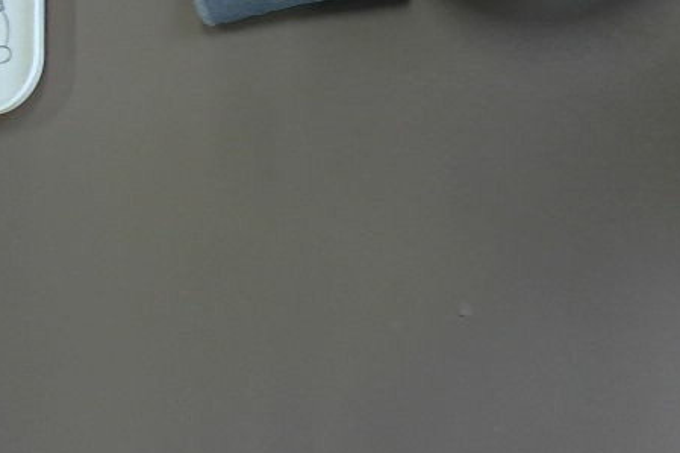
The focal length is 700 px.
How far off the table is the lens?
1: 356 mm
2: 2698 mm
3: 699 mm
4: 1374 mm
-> 1: 356 mm
